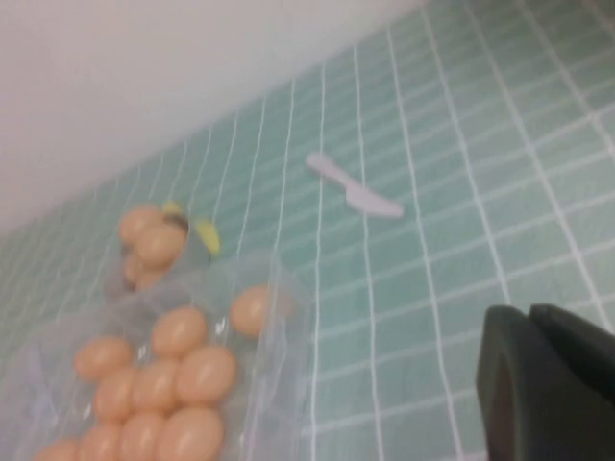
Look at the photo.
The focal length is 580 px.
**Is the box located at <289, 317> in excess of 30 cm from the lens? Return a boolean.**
true

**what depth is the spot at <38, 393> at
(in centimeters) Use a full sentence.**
From the lens, the spot at <38, 393> is about 58.1 cm away.

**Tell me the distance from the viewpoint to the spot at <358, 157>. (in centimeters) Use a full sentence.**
In camera coordinates, the spot at <358, 157> has a depth of 56.8 cm.

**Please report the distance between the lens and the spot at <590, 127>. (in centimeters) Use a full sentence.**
From where the picture was taken, the spot at <590, 127> is about 41.8 cm away.

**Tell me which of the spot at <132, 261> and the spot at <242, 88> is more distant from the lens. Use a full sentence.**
When the spot at <132, 261> and the spot at <242, 88> are compared by camera distance, the farther is the spot at <242, 88>.

